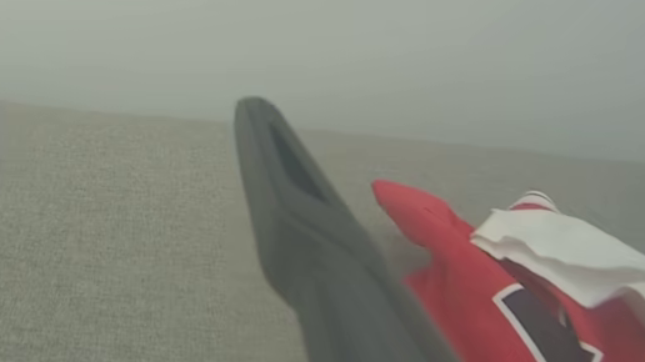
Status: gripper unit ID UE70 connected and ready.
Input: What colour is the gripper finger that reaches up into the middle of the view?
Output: The gripper finger is dark grey.
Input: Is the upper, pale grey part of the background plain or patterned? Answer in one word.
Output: Plain
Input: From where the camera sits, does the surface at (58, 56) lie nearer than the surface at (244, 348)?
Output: No
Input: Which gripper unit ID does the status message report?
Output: The status message reports gripper unit ID UE70.
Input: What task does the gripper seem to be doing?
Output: It seems to be handling or reaching for a piece of clothing, perhaps to pick it up or fold it.
